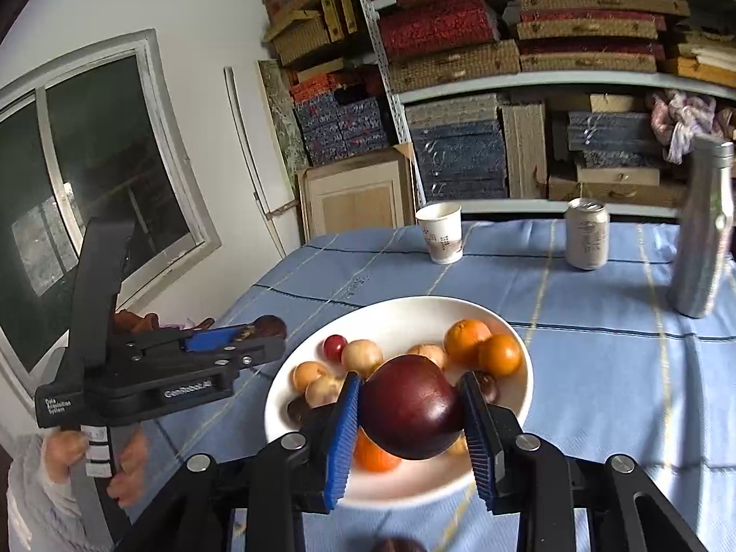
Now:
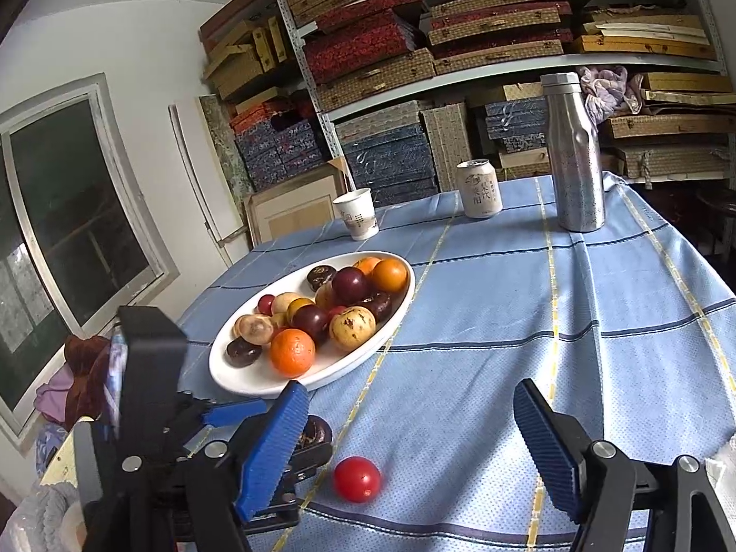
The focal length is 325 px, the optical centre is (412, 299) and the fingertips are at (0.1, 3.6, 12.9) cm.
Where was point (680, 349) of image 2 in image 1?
out of view
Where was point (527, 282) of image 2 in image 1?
[641, 382]
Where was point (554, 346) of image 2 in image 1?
[664, 480]
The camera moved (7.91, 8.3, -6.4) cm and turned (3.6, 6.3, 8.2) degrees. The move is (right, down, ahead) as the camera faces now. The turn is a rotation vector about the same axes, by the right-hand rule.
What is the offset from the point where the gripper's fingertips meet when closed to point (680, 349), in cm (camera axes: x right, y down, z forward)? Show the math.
Match in image 1: out of view, so can't triangulate
Depth ≈ 18.4 cm
Right of the camera ≈ 20.6 cm
Down from the camera ≈ 3.9 cm
Offset = (right, down, depth) − fingertips = (20.6, 3.9, 18.4) − (0.1, 3.6, 12.9) = (20.5, 0.3, 5.5) cm
Would the fingertips close on that exact spot? no
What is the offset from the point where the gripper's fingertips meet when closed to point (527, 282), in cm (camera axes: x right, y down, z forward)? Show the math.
Match in image 1: (641, 382)
Lens distortion: too large to triangulate
Depth ≈ 32.7 cm
Right of the camera ≈ 12.2 cm
Down from the camera ≈ -1.8 cm
Offset = (right, down, depth) − fingertips = (12.2, -1.8, 32.7) − (0.1, 3.6, 12.9) = (12.1, -5.4, 19.8) cm
Would the fingertips close on that exact spot? no
